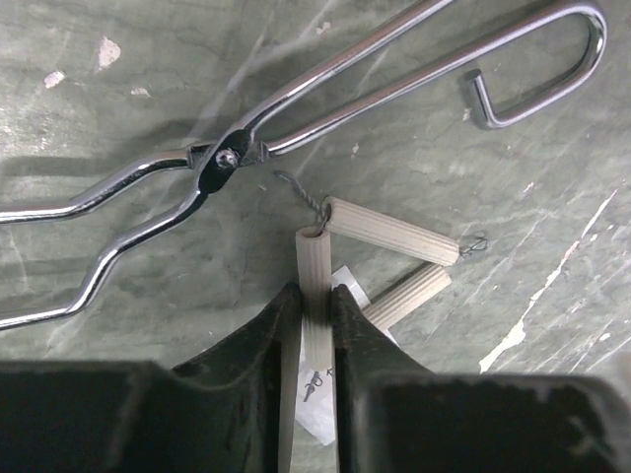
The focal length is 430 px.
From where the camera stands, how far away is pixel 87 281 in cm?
11.4

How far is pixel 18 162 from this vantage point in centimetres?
10.3

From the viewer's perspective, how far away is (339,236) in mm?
144

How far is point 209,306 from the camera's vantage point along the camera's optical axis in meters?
0.144

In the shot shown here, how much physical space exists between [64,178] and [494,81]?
124mm

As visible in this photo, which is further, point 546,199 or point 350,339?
point 546,199

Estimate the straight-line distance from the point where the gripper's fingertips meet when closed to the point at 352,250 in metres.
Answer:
0.018

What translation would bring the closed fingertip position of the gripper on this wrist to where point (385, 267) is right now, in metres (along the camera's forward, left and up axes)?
(0.009, -0.026, 0.007)

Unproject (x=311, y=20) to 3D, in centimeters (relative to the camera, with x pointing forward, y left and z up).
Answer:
(10.4, 0.1, 5.3)

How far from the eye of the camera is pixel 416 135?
0.429ft

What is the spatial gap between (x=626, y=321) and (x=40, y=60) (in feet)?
0.994

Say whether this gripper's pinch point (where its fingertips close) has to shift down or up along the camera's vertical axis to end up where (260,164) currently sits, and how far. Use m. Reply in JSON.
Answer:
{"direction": "up", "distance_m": 0.039}

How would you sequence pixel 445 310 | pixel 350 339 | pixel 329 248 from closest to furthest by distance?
pixel 350 339, pixel 329 248, pixel 445 310

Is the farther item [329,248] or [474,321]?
[474,321]

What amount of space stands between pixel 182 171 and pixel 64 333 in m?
0.066

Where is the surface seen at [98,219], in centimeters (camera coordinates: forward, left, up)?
(11.6, 5.8, 0.5)

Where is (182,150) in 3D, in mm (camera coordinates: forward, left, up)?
(107, 33, 21)

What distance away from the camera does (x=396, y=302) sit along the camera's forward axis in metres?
0.163

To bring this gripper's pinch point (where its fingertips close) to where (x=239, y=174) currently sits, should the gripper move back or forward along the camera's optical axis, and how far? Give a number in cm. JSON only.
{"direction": "back", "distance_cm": 2.8}

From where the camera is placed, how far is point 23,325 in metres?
0.121

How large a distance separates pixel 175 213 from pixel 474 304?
13.7 cm

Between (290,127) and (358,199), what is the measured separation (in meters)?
0.034

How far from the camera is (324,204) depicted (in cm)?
13.5

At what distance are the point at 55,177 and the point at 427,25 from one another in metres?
0.103

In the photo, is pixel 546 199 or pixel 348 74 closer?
pixel 348 74

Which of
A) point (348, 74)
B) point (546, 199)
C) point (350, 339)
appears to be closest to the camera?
point (350, 339)

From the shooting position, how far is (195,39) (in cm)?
9.9
